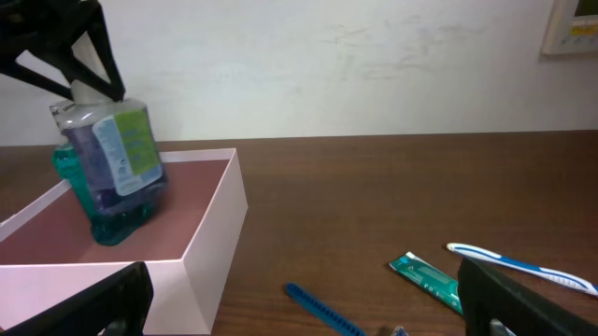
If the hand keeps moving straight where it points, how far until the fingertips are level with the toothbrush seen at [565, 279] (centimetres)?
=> 13.8 centimetres
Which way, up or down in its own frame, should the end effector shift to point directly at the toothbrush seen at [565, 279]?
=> down
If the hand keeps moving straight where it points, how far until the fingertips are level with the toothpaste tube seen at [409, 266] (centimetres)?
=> 16.1 centimetres
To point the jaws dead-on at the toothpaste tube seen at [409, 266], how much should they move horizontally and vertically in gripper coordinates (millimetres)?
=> right by 112 millimetres, then down by 144 millimetres
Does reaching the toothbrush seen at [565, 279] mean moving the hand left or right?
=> right
